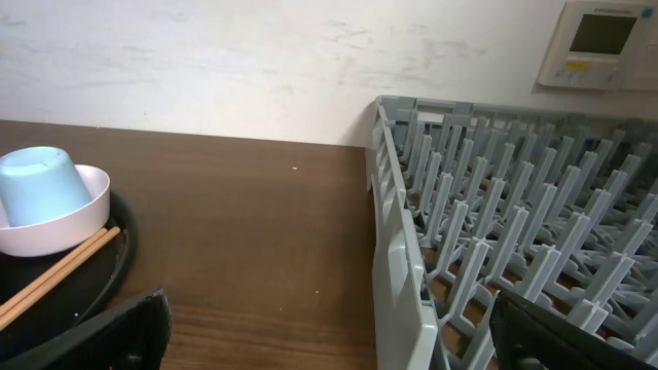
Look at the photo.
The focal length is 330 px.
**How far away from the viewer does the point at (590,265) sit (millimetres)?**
372

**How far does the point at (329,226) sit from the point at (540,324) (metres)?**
0.344

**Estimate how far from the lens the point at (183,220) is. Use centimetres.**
40.4

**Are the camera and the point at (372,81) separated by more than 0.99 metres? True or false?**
False

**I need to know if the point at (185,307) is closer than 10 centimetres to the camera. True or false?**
False

